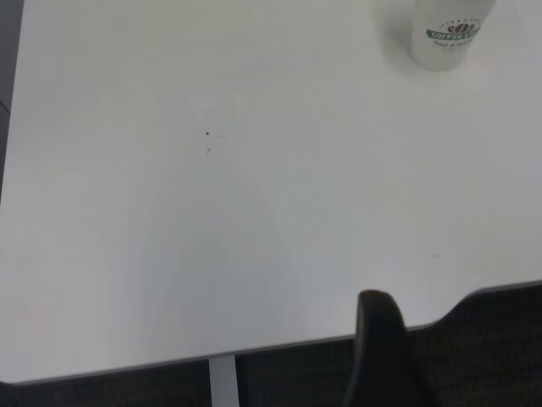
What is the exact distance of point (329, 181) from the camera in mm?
532

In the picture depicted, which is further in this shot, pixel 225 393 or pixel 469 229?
pixel 225 393

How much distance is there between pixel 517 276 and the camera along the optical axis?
478 mm

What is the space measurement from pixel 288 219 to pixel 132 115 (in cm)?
21.7

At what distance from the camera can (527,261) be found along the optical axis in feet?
1.589

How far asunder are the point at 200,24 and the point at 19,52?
220mm

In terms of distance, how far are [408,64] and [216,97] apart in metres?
0.220

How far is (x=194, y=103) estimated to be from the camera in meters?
0.584

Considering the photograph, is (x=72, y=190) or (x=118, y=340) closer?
(x=118, y=340)

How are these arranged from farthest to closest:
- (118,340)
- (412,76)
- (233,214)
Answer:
(412,76) > (233,214) > (118,340)

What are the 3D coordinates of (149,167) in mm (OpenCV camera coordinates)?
(-135, -45, 551)

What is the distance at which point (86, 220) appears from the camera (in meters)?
0.527

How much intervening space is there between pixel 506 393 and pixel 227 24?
107.3 centimetres

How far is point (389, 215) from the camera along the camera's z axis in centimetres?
51.2

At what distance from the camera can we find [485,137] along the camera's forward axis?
21.42 inches

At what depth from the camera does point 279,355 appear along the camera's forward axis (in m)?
1.288

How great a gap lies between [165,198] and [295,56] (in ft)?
0.744

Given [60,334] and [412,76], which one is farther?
[412,76]

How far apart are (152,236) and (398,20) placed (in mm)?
382

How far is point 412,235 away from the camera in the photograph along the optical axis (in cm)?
50.1

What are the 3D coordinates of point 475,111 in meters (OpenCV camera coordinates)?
(0.212, -0.105, 0.559)

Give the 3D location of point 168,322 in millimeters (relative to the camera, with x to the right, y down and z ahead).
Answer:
(-99, 104, 478)

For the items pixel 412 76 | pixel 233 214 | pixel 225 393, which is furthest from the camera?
pixel 225 393
